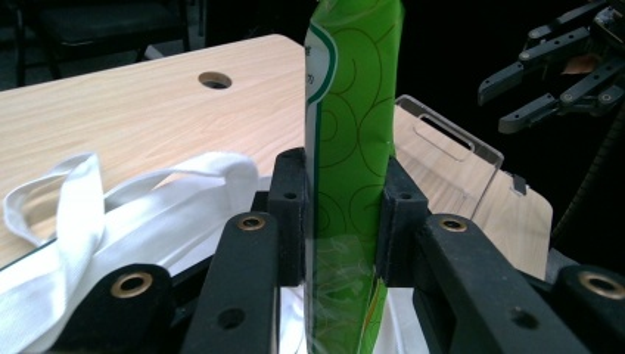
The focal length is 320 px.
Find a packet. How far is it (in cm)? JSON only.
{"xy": [353, 133], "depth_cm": 8.0}
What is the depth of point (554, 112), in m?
0.26
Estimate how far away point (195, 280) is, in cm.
7.1
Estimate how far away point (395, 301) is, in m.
0.30
